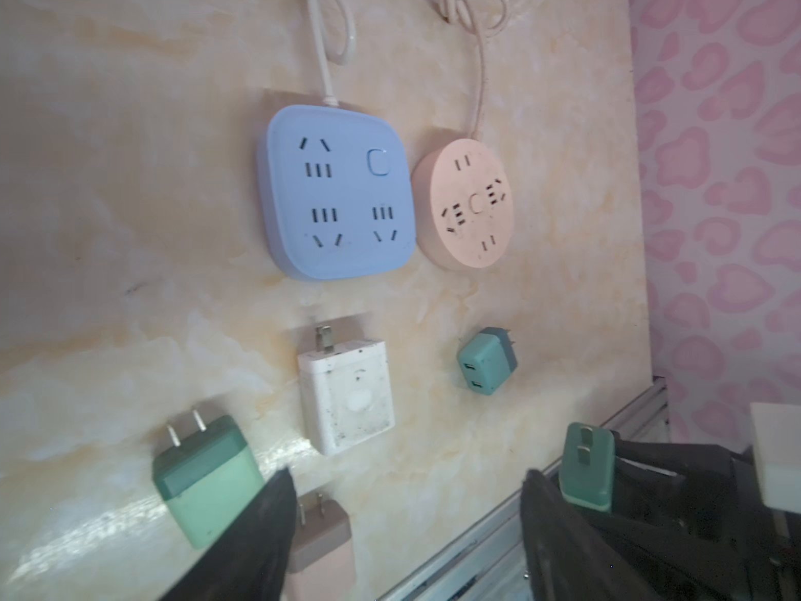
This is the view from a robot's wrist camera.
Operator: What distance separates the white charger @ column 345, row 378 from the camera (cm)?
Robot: Around 21.2 centimeters.
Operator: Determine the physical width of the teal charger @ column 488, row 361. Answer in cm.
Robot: Around 5.4 centimeters.
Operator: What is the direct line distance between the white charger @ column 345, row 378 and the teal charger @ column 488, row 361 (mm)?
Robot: Around 139 millimeters.
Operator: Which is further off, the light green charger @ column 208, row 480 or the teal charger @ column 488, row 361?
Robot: The teal charger.
